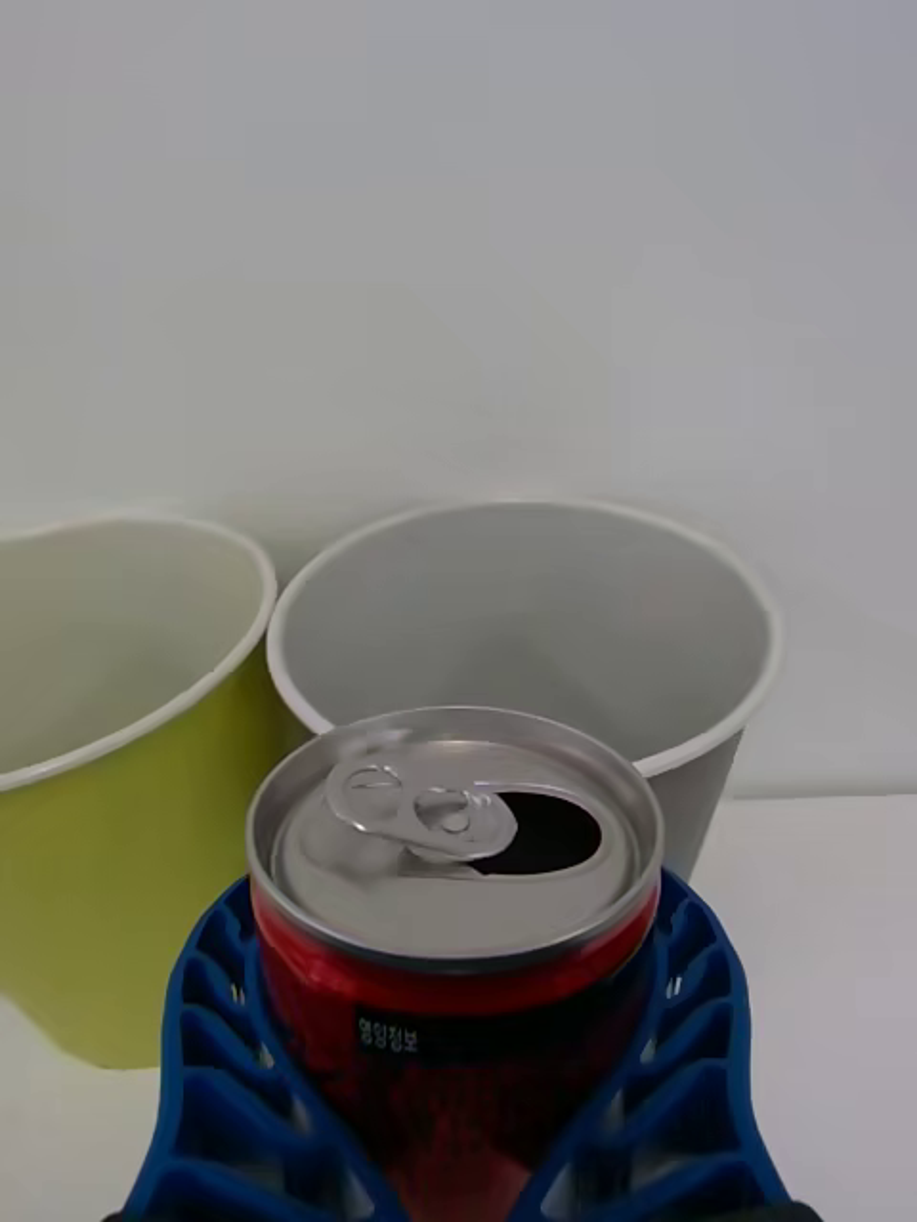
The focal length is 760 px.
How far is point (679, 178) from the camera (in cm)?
32.3
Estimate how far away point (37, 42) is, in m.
0.298
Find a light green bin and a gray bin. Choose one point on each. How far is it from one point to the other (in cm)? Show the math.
Light green bin: pixel (113, 823), depth ≈ 27.7 cm
Gray bin: pixel (554, 611), depth ≈ 41.6 cm
Difference across the image ≈ 19.9 cm
Depth difference = 41.6 − 27.7 = 13.9 cm
Total distance = √(difference across the image² + depth difference²) = √(19.9² + 13.9²) = 24.3 cm
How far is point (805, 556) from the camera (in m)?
0.419
